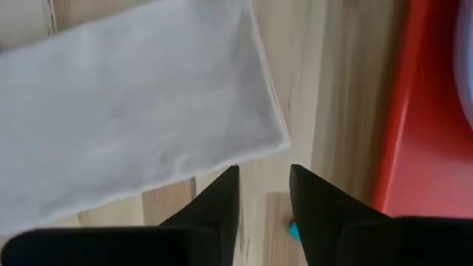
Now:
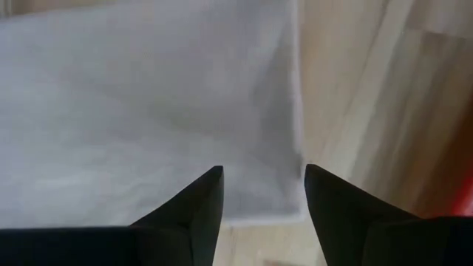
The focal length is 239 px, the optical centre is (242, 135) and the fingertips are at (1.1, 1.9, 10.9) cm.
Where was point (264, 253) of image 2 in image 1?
[265, 186]
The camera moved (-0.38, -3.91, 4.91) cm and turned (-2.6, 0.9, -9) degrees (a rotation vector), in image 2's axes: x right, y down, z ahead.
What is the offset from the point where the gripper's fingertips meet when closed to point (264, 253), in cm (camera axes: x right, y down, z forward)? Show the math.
Same point in image 1: (265, 186)
Lens distortion: small
With the camera's turn undone = (265, 186) rotated by (2.6, -0.9, 9) degrees = (254, 177)
Shift in y = 177 - 253 = -76 px
Pixels from centre = 177 - 135 = 42 px
Depth = (focal length · move down - pixels from centre · move ahead) / shift = (239 · (-3.91) - 42 · 4.91) / (-76) = (-934.49 - 206.22) / (-76) = -1140.71 / (-76) = 15.0 cm
Right of the camera = (x - centre x) · depth / focal length = (264 - 242) · 15.0 / 239 = 1.4 cm
Down from the camera = (y - centre y) · depth / focal length = (253 - 135) · 15.0 / 239 = 7.4 cm
Offset = (right, down, depth) - fingertips = (1.4, 7.4, 15.0) - (1.1, 1.9, 10.9) = (0.3, 5.5, 4.1) cm
Is that point where the fingertips would close? no
